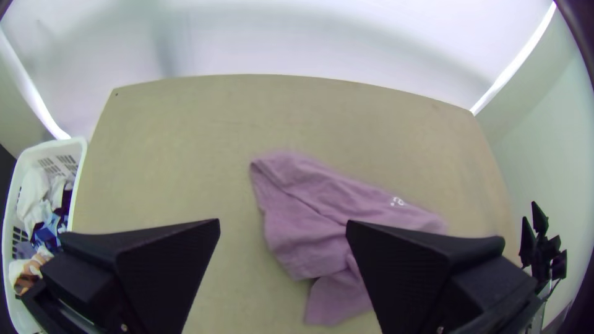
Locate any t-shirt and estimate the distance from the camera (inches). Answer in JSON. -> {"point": [315, 216], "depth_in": 11}
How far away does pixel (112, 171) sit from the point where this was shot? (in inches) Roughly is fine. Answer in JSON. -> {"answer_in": 12}
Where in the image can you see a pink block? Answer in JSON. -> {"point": null}
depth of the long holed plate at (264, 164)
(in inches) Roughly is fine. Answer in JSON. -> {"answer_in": null}
